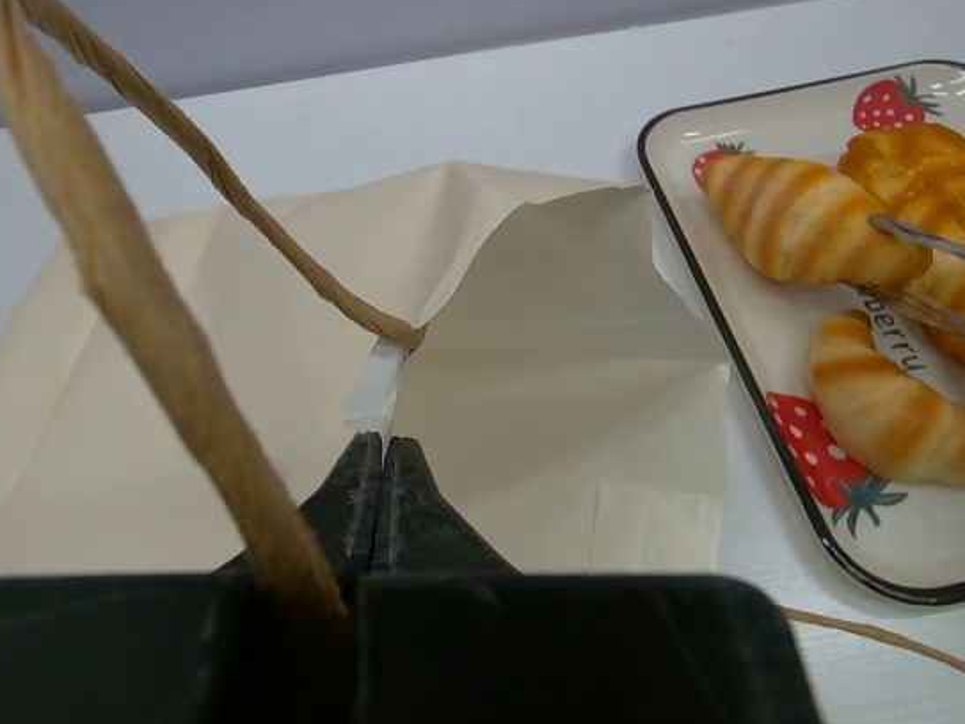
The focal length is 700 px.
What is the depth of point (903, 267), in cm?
38.4
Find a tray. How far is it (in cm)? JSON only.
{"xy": [905, 539], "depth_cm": 35.5}
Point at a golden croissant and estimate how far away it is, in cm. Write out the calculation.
Position in the image: (914, 434)
Endpoints: (853, 457), (917, 381)
Span in the image = √((917 − 853)² + (457 − 381)²) = 99 px
Physical span ≈ 5.0 cm
Depth = focal length × physical span / span in the image = 700 × 5.0 / 99 = 35.4 cm
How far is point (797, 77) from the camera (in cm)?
53.0
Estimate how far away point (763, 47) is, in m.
0.550
